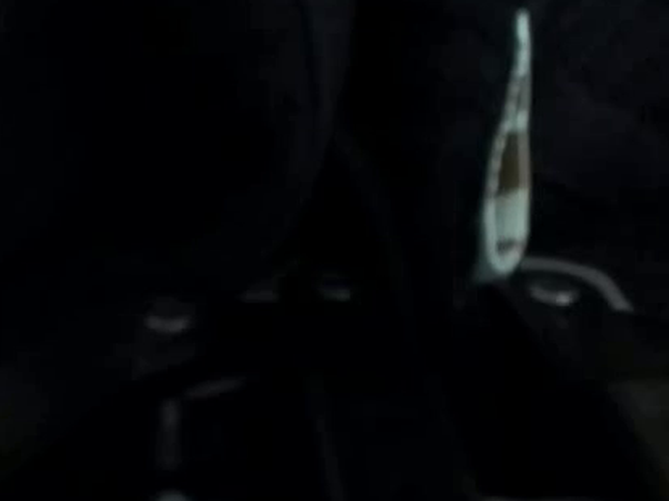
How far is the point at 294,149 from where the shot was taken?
0.433 feet

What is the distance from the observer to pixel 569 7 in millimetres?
185

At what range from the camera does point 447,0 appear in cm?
13.6

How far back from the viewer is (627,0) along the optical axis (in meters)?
0.187

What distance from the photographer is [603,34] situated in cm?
18.8

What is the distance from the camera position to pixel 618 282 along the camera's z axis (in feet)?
0.462

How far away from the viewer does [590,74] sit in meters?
0.189

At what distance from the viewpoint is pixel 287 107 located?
0.435 ft

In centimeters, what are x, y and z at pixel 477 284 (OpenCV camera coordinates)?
(1.5, 0.3, 13.4)

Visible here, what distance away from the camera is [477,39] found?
135mm
